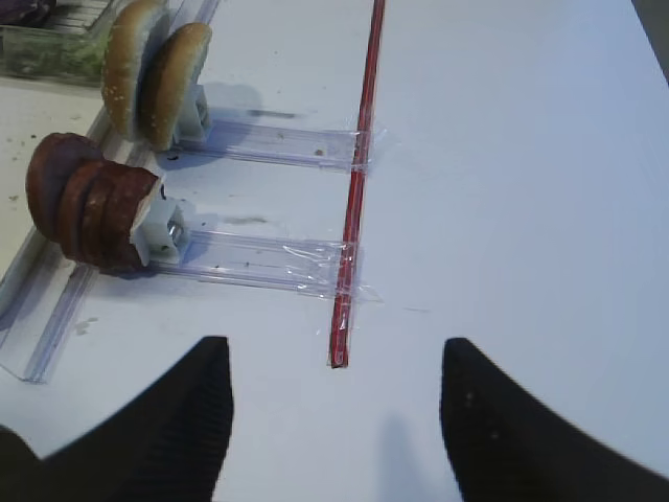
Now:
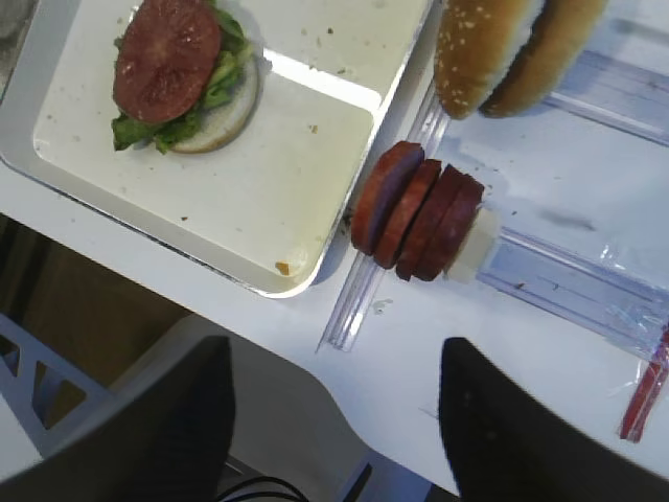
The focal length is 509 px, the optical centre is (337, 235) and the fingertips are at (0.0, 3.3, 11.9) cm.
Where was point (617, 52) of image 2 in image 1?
[253, 123]
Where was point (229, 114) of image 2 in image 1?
out of view
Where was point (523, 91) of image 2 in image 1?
[166, 92]
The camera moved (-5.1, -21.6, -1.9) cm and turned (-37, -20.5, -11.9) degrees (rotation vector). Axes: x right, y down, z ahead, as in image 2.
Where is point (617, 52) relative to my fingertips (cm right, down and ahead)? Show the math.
Match in image 1: (253, 123)
Lens distortion: small
Without the rotation = (253, 123) rotated by (37, 20.5, 11.9) degrees = (536, -371)
Parallax in y = -371 - 52 = -423 px
Pixels from centre = -371 - 235 = -606 px
Depth = (focal length * move down - pixels from centre * move ahead) / parallax = (509 * (-21.6) - (-606) * (-1.9)) / (-423) = (-10994.4 - 1151.4) / (-423) = -12145.8 / (-423) = 28.7 cm
Right of the camera ~ 15.6 cm
Down from the camera ~ -10.2 cm
Offset = (right, down, depth) - fingertips = (15.6, -10.2, 28.7) - (0.0, 3.3, 11.9) = (15.6, -13.5, 16.8) cm
Would the fingertips close on that exact spot? no
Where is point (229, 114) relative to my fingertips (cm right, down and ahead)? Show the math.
Match in image 1: out of view, so can't triangulate
Depth by eye ~ 32.4 cm
Right of the camera = (x - centre x) * depth / focal length = (229 - 337) * 32.4 / 509 = -6.9 cm
Down from the camera = (y - centre y) * depth / focal length = (114 - 235) * 32.4 / 509 = -7.7 cm
Offset = (right, down, depth) - fingertips = (-6.9, -7.7, 32.4) - (0.0, 3.3, 11.9) = (-6.9, -11.0, 20.5) cm
Would the fingertips close on that exact spot? no
